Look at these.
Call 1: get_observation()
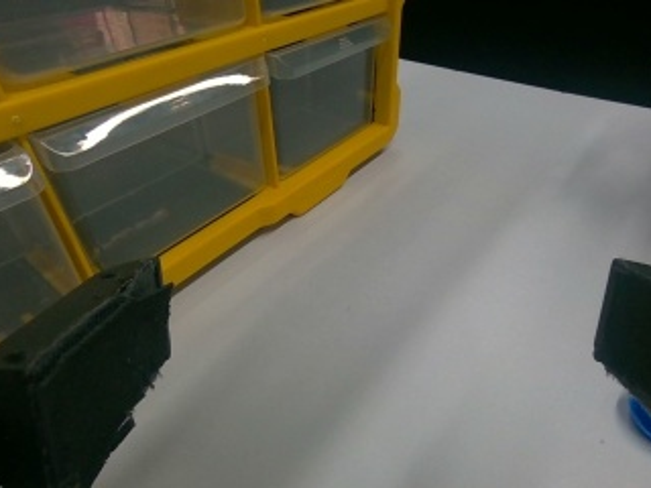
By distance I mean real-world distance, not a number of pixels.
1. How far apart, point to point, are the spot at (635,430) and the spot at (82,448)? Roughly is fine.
About 21cm.
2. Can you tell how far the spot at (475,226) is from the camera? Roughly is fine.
About 29cm from the camera.
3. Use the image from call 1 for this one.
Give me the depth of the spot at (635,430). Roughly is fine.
Somewhere near 18cm.
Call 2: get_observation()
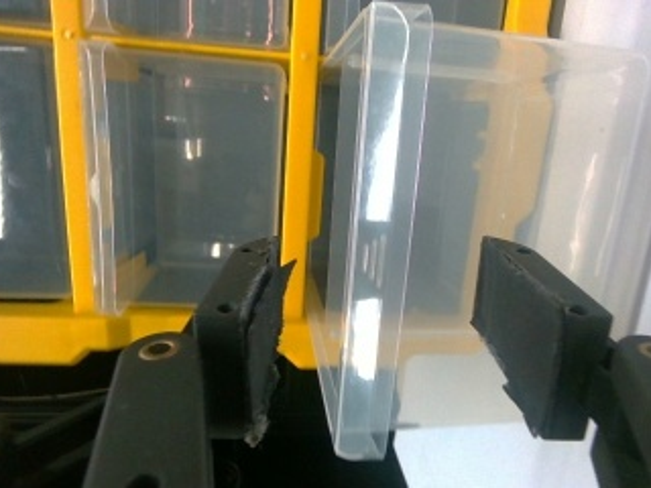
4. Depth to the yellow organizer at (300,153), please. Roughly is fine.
I'd say 20cm.
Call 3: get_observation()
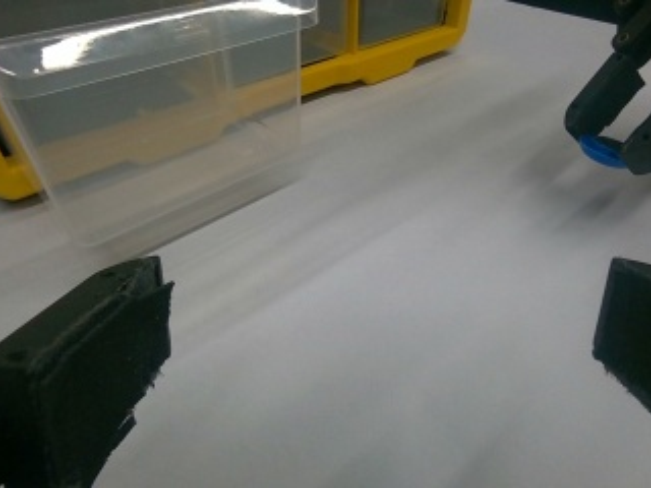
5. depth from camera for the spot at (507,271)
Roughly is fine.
The depth is 21cm.
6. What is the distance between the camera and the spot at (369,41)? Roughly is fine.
Looks like 35cm.
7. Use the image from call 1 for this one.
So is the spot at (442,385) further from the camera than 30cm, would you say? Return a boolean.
False
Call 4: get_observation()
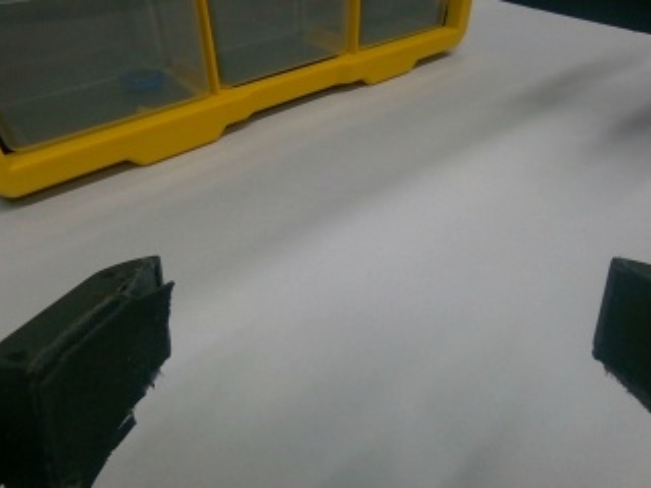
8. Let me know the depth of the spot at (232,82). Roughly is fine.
Maybe 29cm.
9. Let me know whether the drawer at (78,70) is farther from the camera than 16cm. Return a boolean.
True
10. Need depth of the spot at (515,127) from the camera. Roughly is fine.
Depth: 31cm.
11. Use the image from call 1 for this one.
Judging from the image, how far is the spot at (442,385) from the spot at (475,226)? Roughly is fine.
It's about 13cm.
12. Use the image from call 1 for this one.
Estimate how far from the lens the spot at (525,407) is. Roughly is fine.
That's 19cm.
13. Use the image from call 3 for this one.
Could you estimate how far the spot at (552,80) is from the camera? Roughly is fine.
It's 37cm away.
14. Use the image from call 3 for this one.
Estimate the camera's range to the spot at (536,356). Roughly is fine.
Looks like 17cm.
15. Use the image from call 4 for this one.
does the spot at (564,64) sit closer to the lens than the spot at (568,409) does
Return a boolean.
False
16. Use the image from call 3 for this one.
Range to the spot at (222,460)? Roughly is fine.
I'd estimate 14cm.
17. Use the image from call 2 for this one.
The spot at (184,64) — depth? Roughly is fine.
Roughly 20cm.
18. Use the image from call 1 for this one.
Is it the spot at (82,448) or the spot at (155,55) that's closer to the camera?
The spot at (82,448) is in front.
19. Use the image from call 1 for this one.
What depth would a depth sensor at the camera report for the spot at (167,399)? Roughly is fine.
Roughly 20cm.
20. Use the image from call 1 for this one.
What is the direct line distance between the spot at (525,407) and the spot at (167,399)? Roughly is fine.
Somewhere around 16cm.
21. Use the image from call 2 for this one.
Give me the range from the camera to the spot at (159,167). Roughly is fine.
Looks like 22cm.
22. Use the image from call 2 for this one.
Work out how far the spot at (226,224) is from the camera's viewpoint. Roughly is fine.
Close to 22cm.
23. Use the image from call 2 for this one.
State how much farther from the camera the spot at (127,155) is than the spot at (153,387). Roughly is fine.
Depth difference is 14cm.
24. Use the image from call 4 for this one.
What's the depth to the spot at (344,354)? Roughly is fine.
17cm or so.
